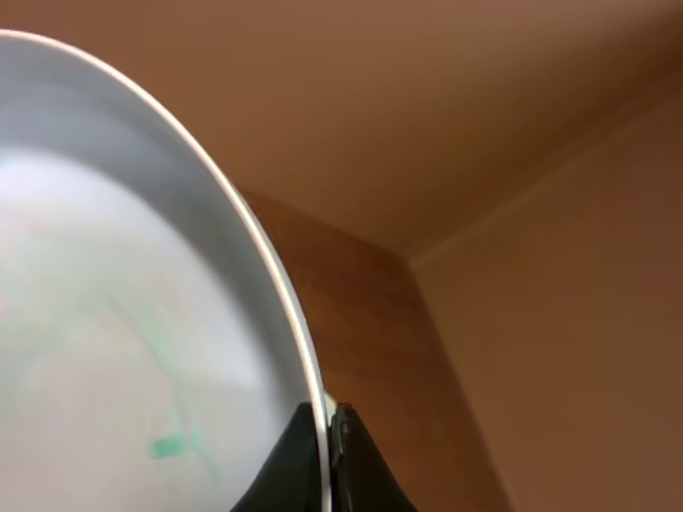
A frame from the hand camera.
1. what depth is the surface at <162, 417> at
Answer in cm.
Approximately 11.0 centimeters.
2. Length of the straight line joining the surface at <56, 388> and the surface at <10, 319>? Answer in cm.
They're about 2.3 centimeters apart.
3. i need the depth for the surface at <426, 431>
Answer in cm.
Roughly 64.7 centimeters.
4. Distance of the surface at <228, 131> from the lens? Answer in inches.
Roughly 20.6 inches.
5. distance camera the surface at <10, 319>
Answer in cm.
The camera is 12.2 centimeters from the surface at <10, 319>.
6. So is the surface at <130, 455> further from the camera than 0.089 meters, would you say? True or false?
true
